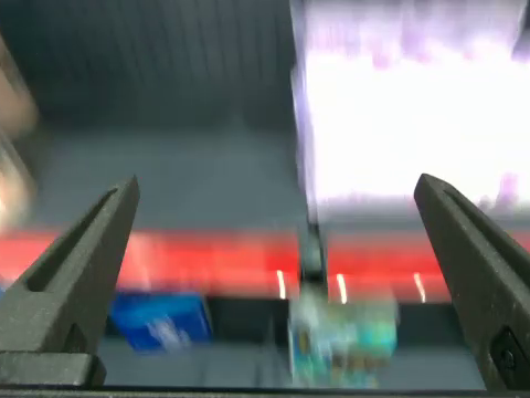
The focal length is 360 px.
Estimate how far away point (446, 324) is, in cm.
65.7
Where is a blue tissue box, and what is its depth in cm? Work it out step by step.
Position in the image: (161, 321)
Edges: (114, 321), (208, 321)
Size in the image = 208 - 114 = 94 px
Actual size ~ 15.5 cm
Distance from the camera = focal length * actual size / size in the image = 360 * 15.5 / 94 = 59.4 cm
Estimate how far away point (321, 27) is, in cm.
37.8
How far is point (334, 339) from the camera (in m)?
0.481
